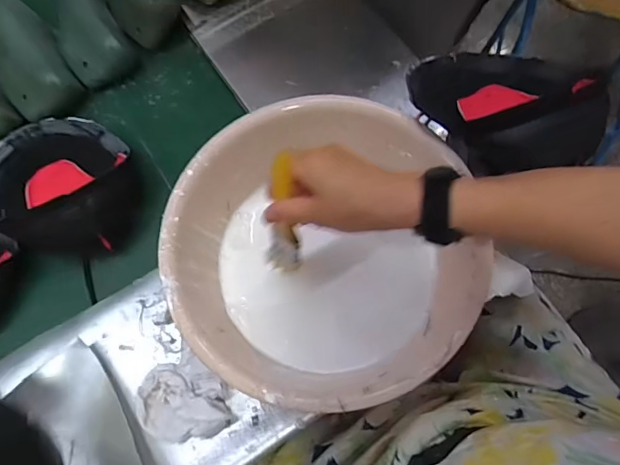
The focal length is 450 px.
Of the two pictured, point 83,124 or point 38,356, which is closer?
point 38,356

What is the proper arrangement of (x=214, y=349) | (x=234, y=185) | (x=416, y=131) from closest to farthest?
(x=214, y=349), (x=416, y=131), (x=234, y=185)

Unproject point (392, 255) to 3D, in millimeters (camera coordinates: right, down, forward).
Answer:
(95, 27, 515)

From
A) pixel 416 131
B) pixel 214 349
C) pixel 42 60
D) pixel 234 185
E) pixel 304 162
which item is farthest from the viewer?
pixel 42 60

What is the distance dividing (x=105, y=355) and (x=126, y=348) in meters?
0.025

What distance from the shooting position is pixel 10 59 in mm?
672

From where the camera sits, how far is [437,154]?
0.468 meters

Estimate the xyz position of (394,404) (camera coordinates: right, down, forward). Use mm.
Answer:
(95, 191, 498)

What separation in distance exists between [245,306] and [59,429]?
0.239 m

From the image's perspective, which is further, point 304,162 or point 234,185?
point 234,185

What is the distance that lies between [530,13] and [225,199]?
3.236ft

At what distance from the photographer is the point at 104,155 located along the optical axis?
62.2 cm

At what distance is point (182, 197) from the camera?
0.458 m

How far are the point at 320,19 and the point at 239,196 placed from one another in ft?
1.359

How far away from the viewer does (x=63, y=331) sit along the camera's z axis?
0.548 meters

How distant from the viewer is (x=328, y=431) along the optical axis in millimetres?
540

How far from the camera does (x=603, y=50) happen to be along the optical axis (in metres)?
1.325

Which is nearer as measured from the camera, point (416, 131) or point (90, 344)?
point (416, 131)

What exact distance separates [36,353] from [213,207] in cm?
26.5

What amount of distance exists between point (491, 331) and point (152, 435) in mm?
407

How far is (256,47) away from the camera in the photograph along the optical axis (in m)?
0.816

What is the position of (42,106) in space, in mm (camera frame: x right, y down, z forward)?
(-385, -182, 670)

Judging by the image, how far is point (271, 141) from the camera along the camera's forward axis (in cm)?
50.7
